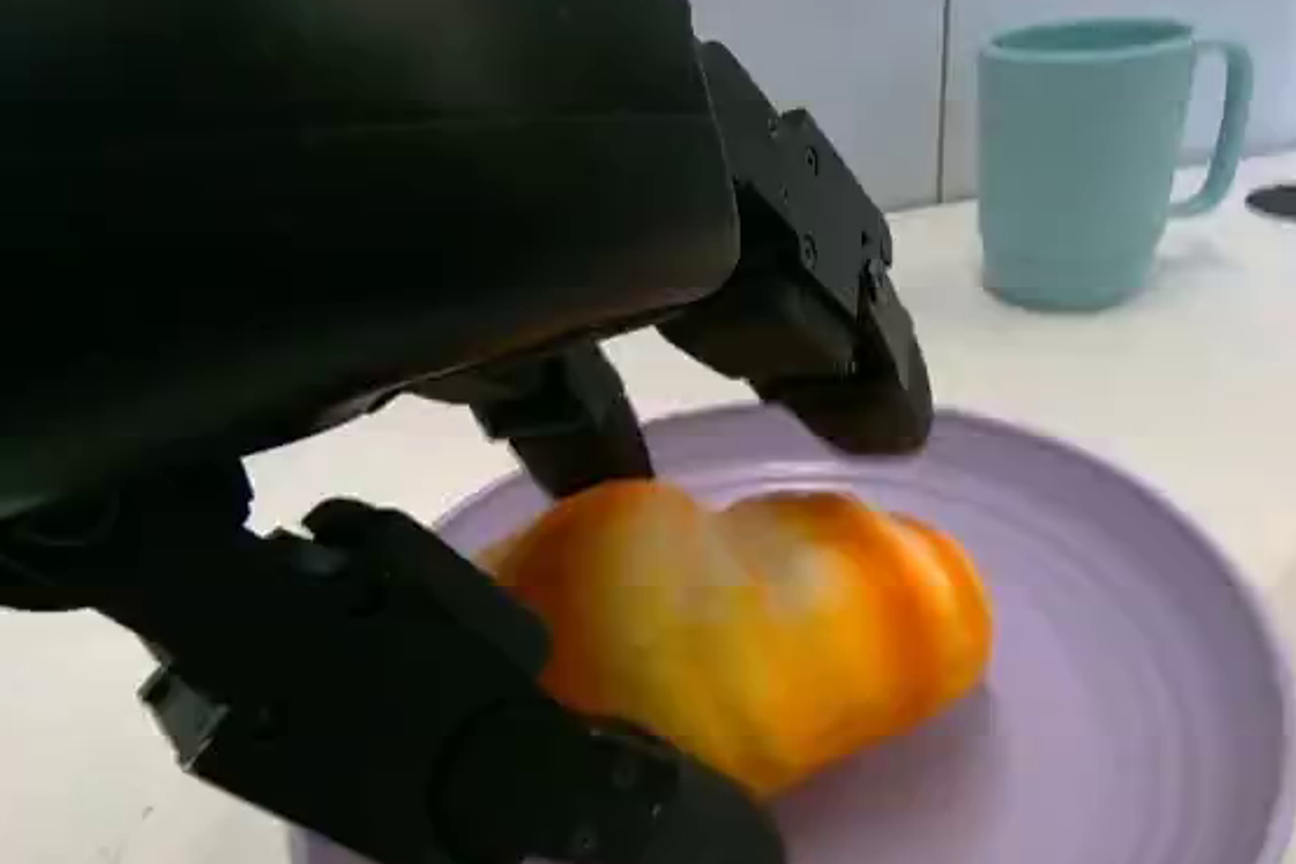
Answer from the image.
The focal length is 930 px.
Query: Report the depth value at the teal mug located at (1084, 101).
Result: 31.6 cm, roughly.
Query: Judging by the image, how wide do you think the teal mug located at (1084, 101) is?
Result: My estimate is 10.2 cm.
